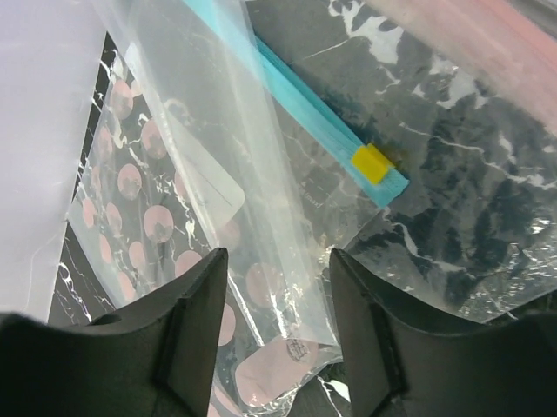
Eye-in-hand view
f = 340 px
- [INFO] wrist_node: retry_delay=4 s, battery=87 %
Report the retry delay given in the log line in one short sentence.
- The retry delay is 4 s.
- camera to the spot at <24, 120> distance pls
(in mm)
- about 249 millimeters
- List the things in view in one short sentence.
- There are clear plastic bags, a teal strip with a yellow slider, a dark marbled surface and two black gripper fingers.
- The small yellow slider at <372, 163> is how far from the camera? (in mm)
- about 133 millimeters
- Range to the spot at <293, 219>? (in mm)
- about 175 millimeters
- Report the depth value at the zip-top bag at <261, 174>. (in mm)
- about 181 millimeters
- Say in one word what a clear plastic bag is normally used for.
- Storage
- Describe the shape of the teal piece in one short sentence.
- It is a long, narrow, straight strip.
